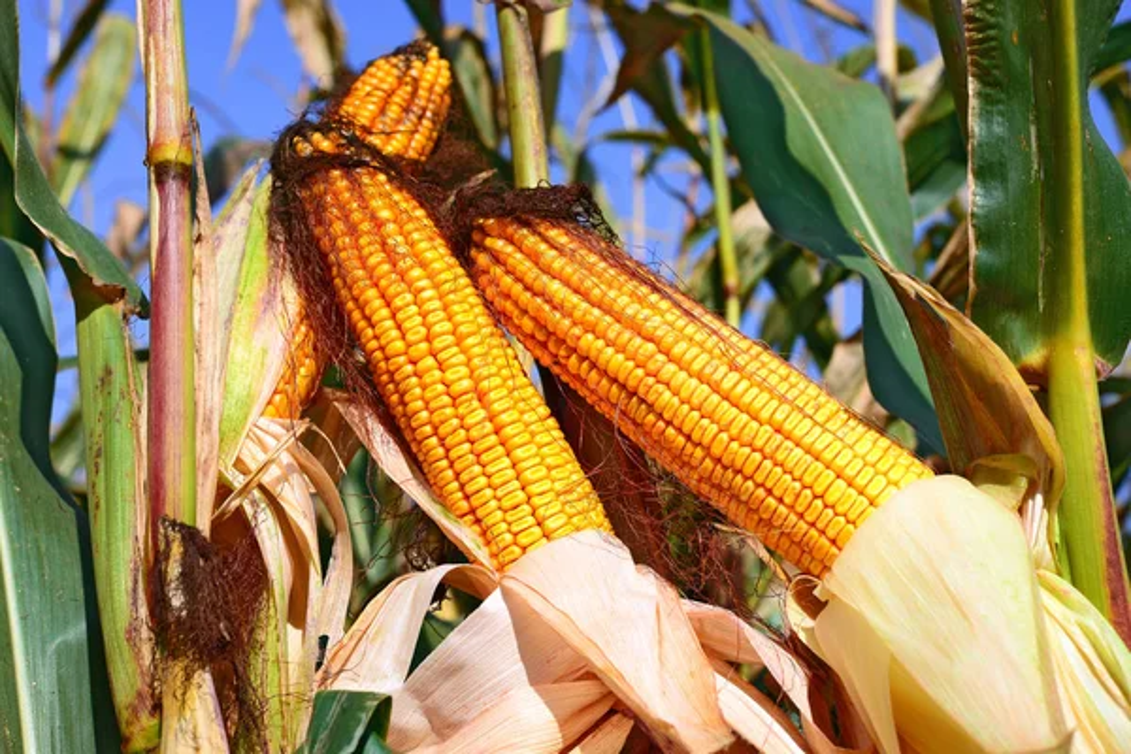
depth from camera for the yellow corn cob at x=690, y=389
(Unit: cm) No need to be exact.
64 cm.
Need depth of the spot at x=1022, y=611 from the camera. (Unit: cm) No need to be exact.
58 cm.
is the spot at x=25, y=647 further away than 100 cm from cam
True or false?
False.
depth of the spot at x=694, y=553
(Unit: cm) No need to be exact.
69 cm.
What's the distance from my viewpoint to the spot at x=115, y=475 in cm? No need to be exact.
61 cm.
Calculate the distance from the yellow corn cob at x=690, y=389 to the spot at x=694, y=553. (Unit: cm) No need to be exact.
8 cm.
